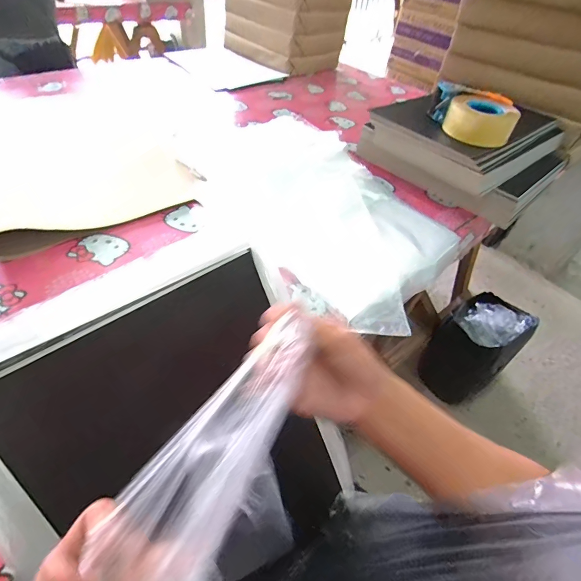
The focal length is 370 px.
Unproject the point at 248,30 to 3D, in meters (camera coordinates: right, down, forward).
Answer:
(-0.141, -0.876, 1.250)

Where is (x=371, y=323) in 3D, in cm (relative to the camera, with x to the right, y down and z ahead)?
(11.8, 4.9, 54.4)

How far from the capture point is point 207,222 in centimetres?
66.1

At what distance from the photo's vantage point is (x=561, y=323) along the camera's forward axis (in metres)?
1.713

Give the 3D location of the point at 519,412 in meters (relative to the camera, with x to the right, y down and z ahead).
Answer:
(0.860, 0.459, 1.393)

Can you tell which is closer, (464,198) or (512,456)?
(512,456)

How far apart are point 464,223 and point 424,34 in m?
1.562

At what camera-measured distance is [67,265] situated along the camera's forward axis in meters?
0.559

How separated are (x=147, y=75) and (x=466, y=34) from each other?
0.899 metres

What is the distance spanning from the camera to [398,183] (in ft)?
2.675

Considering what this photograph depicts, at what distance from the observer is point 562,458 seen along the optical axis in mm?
1308

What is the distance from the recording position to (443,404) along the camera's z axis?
1415mm

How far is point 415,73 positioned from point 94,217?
1808 mm

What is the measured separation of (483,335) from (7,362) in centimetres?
129.2

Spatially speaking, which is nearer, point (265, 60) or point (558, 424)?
point (265, 60)

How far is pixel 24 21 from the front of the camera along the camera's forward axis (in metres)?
1.312

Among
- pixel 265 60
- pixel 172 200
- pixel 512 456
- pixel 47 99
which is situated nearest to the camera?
pixel 512 456

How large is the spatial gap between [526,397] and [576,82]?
1099 mm

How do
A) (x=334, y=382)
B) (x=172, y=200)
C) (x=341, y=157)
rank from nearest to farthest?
1. (x=334, y=382)
2. (x=172, y=200)
3. (x=341, y=157)

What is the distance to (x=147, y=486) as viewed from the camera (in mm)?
204

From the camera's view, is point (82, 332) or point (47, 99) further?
point (47, 99)

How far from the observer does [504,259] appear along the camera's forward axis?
191.3 centimetres

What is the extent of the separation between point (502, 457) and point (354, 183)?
0.583 m
